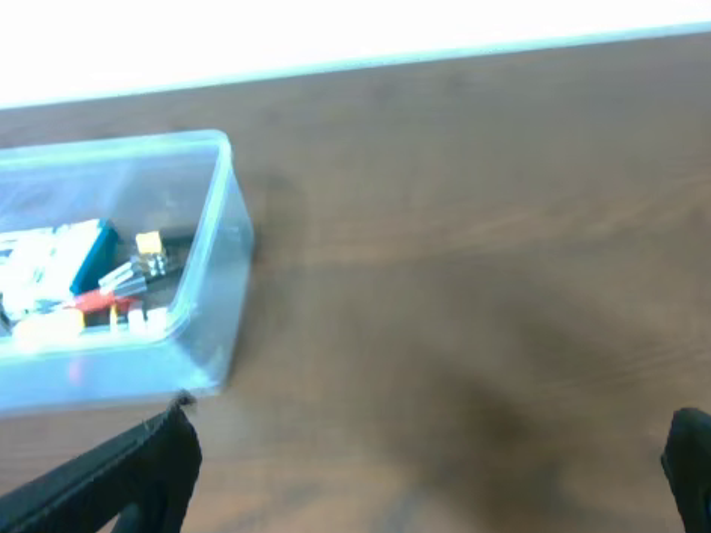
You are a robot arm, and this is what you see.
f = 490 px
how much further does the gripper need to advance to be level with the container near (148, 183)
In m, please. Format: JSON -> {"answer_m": 0.325}
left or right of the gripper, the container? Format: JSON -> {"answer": "left"}
